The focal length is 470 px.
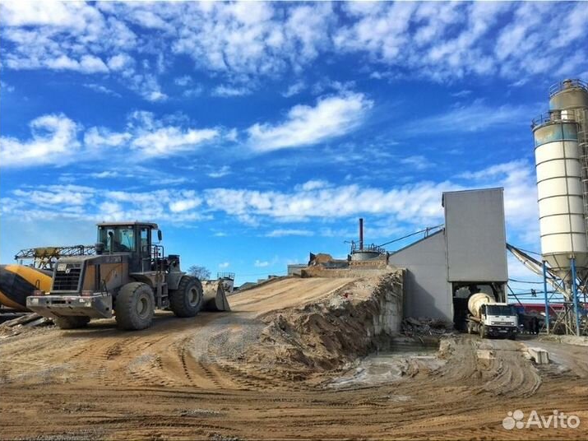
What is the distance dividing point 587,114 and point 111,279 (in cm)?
3556

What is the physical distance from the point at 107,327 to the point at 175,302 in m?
2.59

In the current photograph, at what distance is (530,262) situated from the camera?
37017 mm

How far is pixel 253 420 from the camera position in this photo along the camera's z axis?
799 cm

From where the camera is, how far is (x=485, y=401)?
1051 centimetres

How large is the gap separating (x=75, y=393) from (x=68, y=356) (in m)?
2.92

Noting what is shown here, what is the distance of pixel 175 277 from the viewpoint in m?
17.1

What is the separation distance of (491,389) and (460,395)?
1.48 m

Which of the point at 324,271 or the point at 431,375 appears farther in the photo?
the point at 324,271

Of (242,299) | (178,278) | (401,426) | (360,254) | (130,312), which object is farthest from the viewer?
(360,254)

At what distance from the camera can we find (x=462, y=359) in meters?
17.8

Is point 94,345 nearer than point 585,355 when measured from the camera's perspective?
Yes

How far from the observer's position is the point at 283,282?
34.5 meters

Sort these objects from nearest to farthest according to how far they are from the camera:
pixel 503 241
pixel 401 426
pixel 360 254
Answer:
pixel 401 426 < pixel 503 241 < pixel 360 254

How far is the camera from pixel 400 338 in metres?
29.0

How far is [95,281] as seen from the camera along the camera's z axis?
1384 centimetres

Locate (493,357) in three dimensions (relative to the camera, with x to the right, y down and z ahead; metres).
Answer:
(7.73, 5.32, 18.24)

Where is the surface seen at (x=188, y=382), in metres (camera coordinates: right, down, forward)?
(-2.29, 3.53, 10.18)

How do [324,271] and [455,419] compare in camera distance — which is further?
[324,271]

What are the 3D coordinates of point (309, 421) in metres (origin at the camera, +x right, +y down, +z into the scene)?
(0.27, 3.45, 8.04)

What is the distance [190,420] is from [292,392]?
3139 millimetres

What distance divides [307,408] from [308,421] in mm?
876

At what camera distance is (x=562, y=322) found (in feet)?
111
